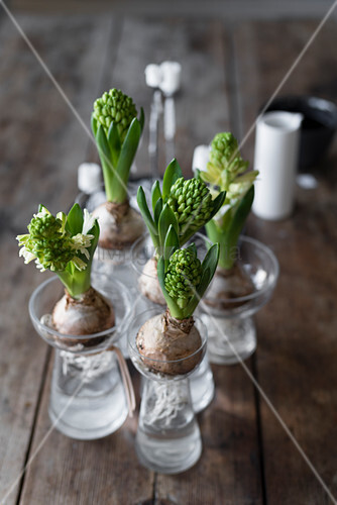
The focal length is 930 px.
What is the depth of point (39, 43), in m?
1.441
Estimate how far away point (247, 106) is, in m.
1.284
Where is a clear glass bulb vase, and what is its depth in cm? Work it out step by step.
Position in the image: (143, 304)
Edge pixels: (143, 235), (206, 405)
Size in the image = sqrt((206 - 143)^2 + (405 - 235)^2) = 181 px
Actual size ≈ 15.7 cm
Depth = focal length * actual size / size in the image = 930 * 15.7 / 181 = 80.7 cm
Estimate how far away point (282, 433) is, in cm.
79.4
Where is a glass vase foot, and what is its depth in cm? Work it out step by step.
Position in the image: (87, 395)
Edge pixels: (80, 356), (93, 438)
Size in the image = sqrt((93 - 80)^2 + (438 - 356)^2) = 83 px
Actual size ≈ 7.1 cm
Depth = focal length * actual size / size in the image = 930 * 7.1 / 83 = 79.6 cm
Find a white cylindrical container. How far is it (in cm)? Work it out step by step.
Position in the image: (275, 164)
Edge pixels: (271, 219), (281, 111)
Size in the image = sqrt((281 - 271)^2 + (219 - 111)^2) = 108 px
Actual size ≈ 12.4 cm
Depth = focal length * actual size / size in the image = 930 * 12.4 / 108 = 106.8 cm
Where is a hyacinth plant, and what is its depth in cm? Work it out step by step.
Position in the image: (231, 209)
Edge pixels: (227, 132), (231, 296)
Size in the image = sqrt((231 - 227)^2 + (296 - 132)^2) = 164 px
Actual size ≈ 13.6 cm
Depth = focal length * actual size / size in the image = 930 * 13.6 / 164 = 77.1 cm
